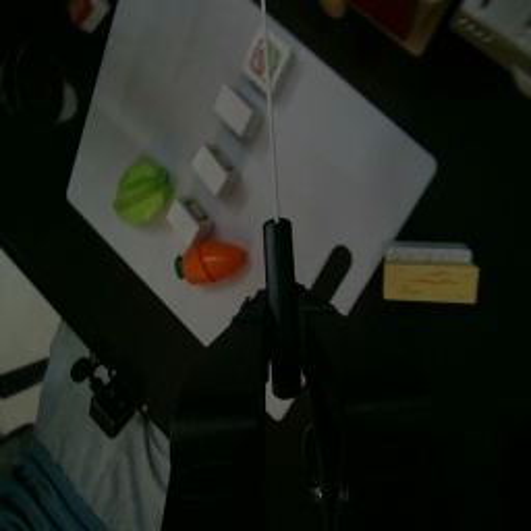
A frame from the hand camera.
Query: For a two-finger grasp, how wide is the green vegetable at (144, 189) in cm?
Result: 5.5 cm
Query: distance camera the white cutting board at (351, 177)
Give it in cm.
Result: 31.6 cm
